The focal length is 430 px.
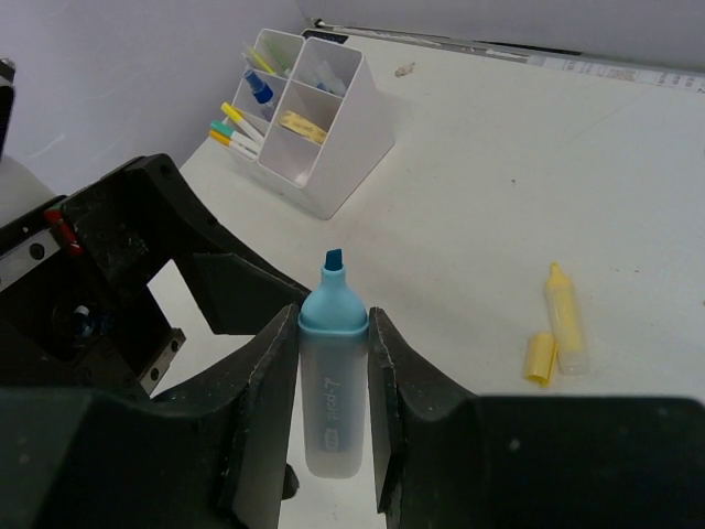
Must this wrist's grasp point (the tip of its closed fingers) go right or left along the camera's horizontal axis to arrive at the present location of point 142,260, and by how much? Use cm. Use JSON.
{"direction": "left", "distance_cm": 9.0}

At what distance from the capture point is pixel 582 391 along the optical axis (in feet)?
1.150

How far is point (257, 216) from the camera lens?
0.595 m

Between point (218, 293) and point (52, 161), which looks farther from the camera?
point (52, 161)

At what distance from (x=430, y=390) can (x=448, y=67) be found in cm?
60.8

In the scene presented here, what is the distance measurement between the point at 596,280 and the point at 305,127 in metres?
0.337

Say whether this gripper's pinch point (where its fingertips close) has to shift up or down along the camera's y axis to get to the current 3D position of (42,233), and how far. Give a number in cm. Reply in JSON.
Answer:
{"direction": "up", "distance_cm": 3.1}

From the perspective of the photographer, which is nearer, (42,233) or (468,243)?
(42,233)

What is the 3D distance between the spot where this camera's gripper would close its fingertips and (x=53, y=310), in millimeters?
106

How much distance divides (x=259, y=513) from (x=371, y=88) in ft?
1.549

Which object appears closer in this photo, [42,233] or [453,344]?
[42,233]

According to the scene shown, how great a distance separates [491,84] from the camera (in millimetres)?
548

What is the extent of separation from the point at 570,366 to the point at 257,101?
479 mm

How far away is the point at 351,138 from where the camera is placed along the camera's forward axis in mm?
497

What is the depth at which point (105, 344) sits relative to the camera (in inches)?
6.83

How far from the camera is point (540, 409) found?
3.3cm

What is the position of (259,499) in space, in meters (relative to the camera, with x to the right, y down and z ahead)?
(-0.018, 0.043, 0.080)

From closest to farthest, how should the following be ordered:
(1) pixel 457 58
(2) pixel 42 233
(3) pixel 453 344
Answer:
(2) pixel 42 233
(3) pixel 453 344
(1) pixel 457 58

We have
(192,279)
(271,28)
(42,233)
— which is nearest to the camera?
(42,233)

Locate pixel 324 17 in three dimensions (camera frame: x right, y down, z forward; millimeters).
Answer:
(-53, -468, 789)

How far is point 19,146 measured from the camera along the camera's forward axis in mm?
588

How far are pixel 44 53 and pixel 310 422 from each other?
663mm

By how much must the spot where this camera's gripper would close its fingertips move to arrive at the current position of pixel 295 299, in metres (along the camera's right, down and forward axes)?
(-0.022, -0.003, 0.065)

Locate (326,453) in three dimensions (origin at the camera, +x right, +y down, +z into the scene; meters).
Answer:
(-0.010, 0.070, 0.166)

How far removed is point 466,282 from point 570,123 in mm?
221

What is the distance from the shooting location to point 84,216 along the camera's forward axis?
169mm

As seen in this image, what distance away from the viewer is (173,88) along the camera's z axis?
2.302ft
